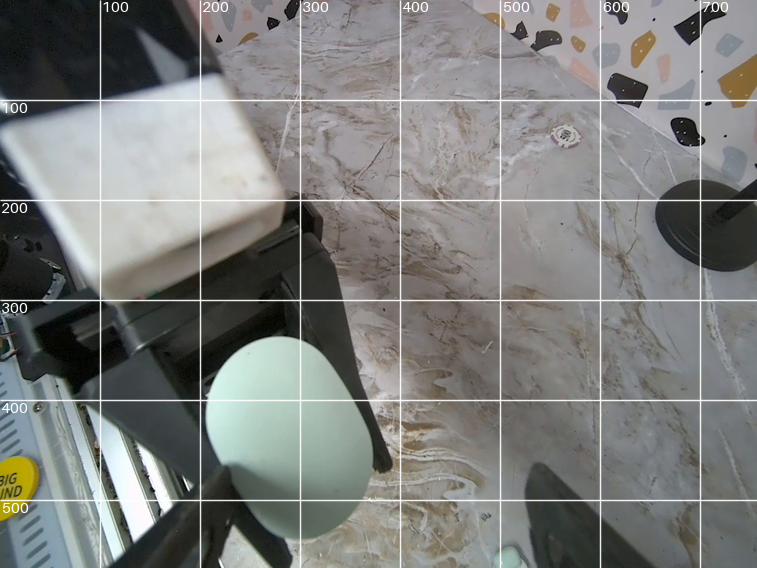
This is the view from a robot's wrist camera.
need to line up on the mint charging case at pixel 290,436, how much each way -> 26 millimetres to the left; 7 millimetres up.
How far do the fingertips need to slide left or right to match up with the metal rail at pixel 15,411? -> 366 millimetres to the left.
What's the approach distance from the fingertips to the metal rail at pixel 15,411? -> 191 millimetres.
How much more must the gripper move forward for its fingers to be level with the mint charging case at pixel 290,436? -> 9 millimetres.
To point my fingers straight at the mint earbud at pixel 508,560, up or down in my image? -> Down.
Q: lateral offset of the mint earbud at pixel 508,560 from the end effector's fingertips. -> 107 millimetres to the right.
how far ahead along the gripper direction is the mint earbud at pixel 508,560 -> 87 millimetres.
